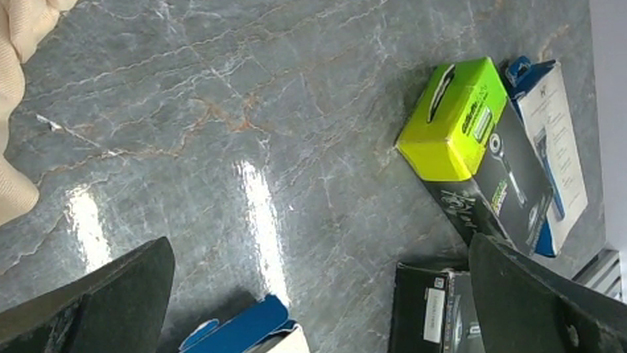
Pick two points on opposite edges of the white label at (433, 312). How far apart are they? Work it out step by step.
Physical span ≈ 4.1 cm
Edges: (431, 341), (436, 288)
Span in pixels = sqrt((436 - 431)^2 + (341 - 288)^2) = 53 px
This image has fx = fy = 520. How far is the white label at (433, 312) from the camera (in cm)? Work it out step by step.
Depth = focal length * physical span / span in pixels = 520 * 4.1 / 53 = 40.2 cm
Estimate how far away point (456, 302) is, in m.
0.41
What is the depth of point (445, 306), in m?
0.40
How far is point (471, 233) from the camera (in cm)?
48.6
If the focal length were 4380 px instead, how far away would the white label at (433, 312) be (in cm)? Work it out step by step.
Depth = focal length * physical span / span in pixels = 4380 * 4.1 / 53 = 338.8 cm
